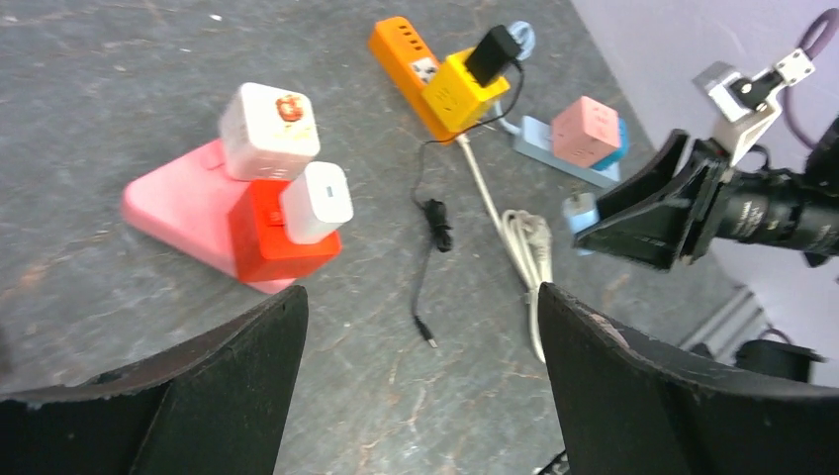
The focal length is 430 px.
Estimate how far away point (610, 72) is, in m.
0.762
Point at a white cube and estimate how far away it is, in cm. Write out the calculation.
Location: (266, 124)
Edge pixels: (220, 132), (316, 130)
Size in the image = √((316 - 220)² + (132 - 130)²) = 96 px
True size ≈ 7.5 cm
Distance from the camera = focal length · true size / size in the image = 430 · 7.5 / 96 = 33.6 cm
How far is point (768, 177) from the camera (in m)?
0.337
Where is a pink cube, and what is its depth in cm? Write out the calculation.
Location: (584, 128)
Edge pixels: (555, 156), (614, 111)
Size in the image = √((614 - 555)² + (156 - 111)²) = 74 px
True size ≈ 9.1 cm
Distance from the camera = focal length · true size / size in the image = 430 · 9.1 / 74 = 52.9 cm
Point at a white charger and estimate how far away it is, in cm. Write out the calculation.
Location: (316, 200)
Edge pixels: (308, 164), (323, 238)
Size in the image = √((323 - 308)² + (238 - 164)²) = 76 px
True size ≈ 4.9 cm
Distance from the camera = focal length · true size / size in the image = 430 · 4.9 / 76 = 27.7 cm
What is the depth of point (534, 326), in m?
0.477
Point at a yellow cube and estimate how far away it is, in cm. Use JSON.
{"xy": [458, 99], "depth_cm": 44.9}
